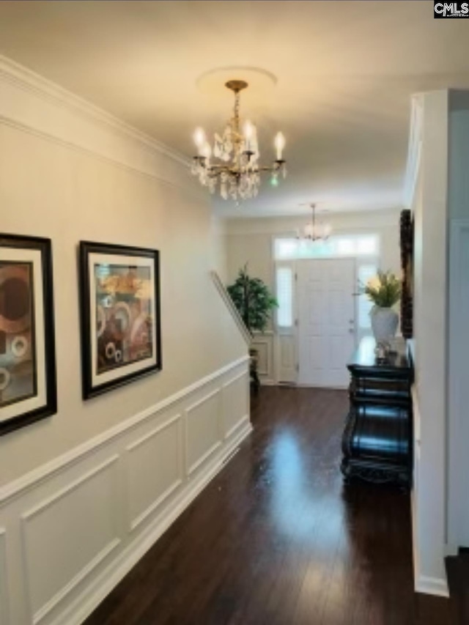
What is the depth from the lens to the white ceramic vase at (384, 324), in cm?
435.9
